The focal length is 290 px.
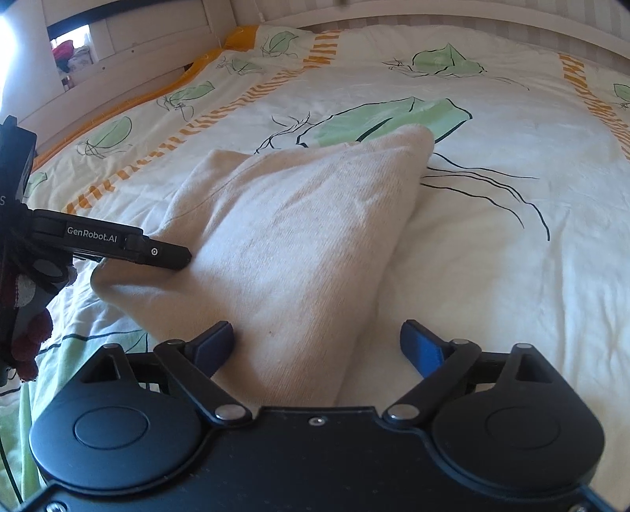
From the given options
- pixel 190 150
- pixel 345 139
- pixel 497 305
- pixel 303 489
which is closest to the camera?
pixel 303 489

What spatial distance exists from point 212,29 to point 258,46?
0.28m

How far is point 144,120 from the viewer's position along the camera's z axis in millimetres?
586

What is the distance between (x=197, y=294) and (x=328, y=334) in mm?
76

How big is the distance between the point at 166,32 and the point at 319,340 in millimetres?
1272

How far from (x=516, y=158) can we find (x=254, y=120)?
1.438 ft

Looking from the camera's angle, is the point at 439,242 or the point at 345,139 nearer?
the point at 439,242

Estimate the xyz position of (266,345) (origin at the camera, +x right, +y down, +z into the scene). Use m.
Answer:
(-0.021, 0.035, 0.112)

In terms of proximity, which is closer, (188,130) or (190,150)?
(190,150)

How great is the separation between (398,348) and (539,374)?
0.233 ft

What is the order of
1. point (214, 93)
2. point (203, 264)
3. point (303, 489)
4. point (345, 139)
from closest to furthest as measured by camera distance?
point (303, 489), point (203, 264), point (345, 139), point (214, 93)

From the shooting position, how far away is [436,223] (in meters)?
0.18

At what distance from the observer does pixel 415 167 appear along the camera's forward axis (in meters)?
0.17

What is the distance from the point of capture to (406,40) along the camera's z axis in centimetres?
70.0

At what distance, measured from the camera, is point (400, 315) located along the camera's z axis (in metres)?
0.14

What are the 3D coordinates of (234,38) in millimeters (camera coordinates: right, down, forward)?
(-356, -928, 948)

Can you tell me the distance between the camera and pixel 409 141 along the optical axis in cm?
19.1

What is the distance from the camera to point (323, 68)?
29.06 inches

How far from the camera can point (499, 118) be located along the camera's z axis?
12.26 inches

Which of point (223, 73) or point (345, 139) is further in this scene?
point (223, 73)

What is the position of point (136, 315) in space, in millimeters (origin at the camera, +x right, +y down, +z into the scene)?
(-102, 32, 140)

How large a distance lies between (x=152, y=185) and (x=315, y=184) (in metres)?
0.31

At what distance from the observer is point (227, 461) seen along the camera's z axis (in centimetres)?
4.2
